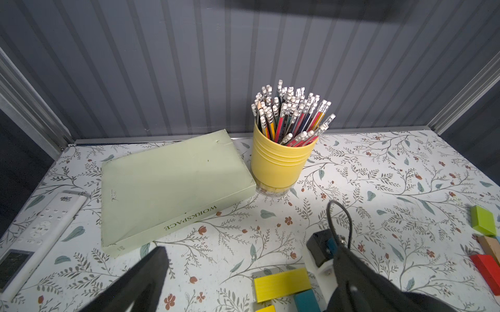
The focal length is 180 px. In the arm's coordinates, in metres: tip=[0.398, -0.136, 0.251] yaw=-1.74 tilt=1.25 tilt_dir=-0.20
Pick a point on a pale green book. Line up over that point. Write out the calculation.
Pale green book: at (167, 185)
Going straight down, the gripper lands at: (233, 308)
Error right in the image ~ -0.140 m
Error up in the image ~ 0.169 m
Image right, in the arm's axes = (cos(yaw), sin(yaw)) = (cos(-1.74), sin(-1.74)) = (-0.168, -0.986)
Image up, in the arm's axes = (-sin(yaw), cos(yaw)) = (0.986, -0.168)
Move = error right * image right + error up * image up = -0.140 * (-0.168, -0.986) + 0.169 * (0.986, -0.168) = (0.190, 0.110) m
New position = tip + move = (0.398, -0.136) + (0.190, 0.110) = (0.588, -0.026) m
Distance to move = sqrt(0.190**2 + 0.110**2) = 0.220 m
Already lined up (within 0.02 m)? 0.220 >= 0.02, so no
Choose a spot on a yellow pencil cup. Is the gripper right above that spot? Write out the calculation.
Yellow pencil cup: at (278, 161)
Going straight down, the gripper lands at: (233, 308)
Error right in the image ~ 0.061 m
Error up in the image ~ 0.172 m
Image right, in the arm's axes = (cos(yaw), sin(yaw)) = (cos(-1.74), sin(-1.74)) = (-0.168, -0.986)
Image up, in the arm's axes = (-sin(yaw), cos(yaw)) = (0.986, -0.168)
Move = error right * image right + error up * image up = 0.061 * (-0.168, -0.986) + 0.172 * (0.986, -0.168) = (0.159, -0.089) m
New position = tip + move = (0.398, -0.136) + (0.159, -0.089) = (0.557, -0.225) m
Distance to move = sqrt(0.159**2 + (-0.089)**2) = 0.182 m
Lined up (within 0.02 m)? 0.182 >= 0.02, so no
